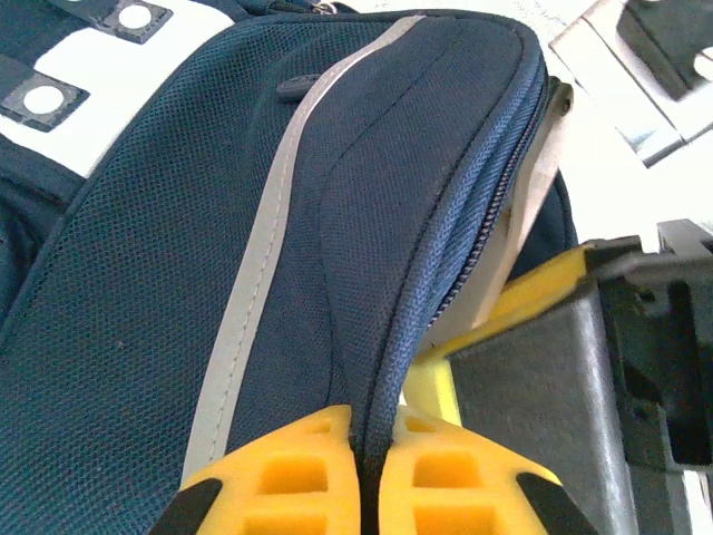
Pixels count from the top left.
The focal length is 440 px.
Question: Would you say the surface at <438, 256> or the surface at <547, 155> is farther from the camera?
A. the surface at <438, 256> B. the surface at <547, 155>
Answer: B

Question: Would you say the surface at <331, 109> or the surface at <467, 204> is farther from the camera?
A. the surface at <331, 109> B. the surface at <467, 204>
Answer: A

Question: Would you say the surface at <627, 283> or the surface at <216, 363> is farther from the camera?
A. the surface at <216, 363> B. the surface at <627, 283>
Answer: A

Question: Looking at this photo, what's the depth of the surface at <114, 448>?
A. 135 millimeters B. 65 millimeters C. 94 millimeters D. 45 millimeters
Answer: A

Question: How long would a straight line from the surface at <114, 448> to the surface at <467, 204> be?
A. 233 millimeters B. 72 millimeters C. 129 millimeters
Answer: C

